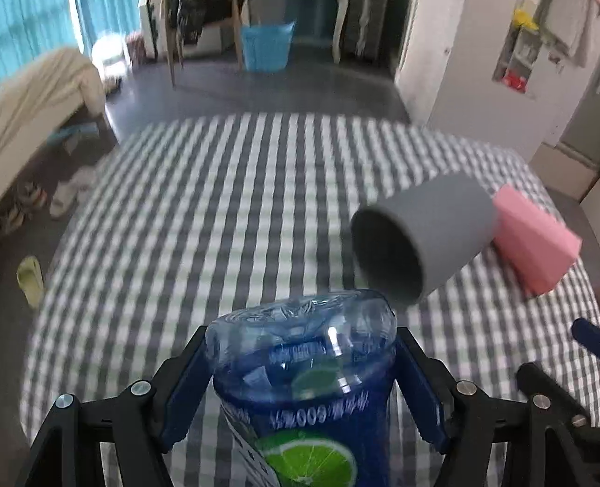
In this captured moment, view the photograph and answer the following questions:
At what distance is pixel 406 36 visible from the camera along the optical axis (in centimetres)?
137.7

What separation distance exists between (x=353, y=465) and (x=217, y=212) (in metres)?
0.215

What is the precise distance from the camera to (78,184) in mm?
962

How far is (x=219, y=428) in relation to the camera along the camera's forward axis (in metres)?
0.143

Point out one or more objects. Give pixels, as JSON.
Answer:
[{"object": "blue water bottle", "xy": [308, 416]}]

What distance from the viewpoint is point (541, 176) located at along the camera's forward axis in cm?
109.6

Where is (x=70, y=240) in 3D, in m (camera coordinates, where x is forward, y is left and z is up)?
(0.216, 0.226, 0.006)

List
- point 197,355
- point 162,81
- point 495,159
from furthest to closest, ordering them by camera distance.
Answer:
point 162,81, point 495,159, point 197,355

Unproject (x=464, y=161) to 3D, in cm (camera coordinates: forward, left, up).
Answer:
(30.3, -20.3, 10.4)

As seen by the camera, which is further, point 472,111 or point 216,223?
point 472,111

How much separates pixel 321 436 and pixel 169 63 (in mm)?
2015

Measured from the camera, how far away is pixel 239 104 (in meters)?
1.393

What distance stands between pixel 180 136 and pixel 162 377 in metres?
0.308

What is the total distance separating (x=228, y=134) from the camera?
308 mm

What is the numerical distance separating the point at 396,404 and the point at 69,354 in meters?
0.242

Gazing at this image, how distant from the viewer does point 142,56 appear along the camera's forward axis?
6.307ft

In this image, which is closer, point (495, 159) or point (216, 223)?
point (216, 223)

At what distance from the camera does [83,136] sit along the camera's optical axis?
1.248 metres
